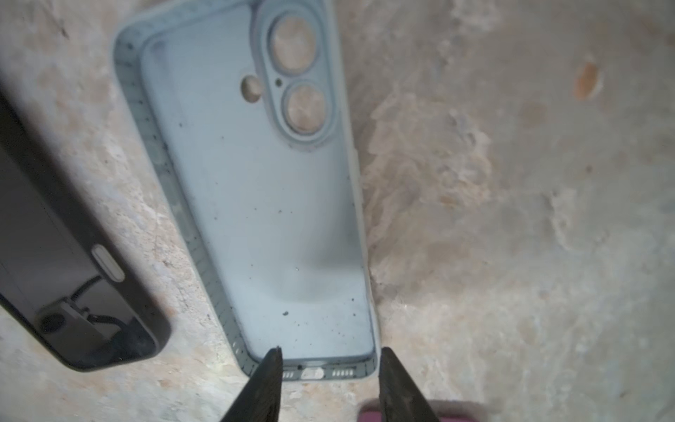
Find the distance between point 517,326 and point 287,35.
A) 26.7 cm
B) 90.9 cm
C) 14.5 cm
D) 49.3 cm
C

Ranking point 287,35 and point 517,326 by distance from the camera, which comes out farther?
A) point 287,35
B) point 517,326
B

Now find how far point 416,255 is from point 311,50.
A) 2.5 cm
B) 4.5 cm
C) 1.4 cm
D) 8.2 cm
D

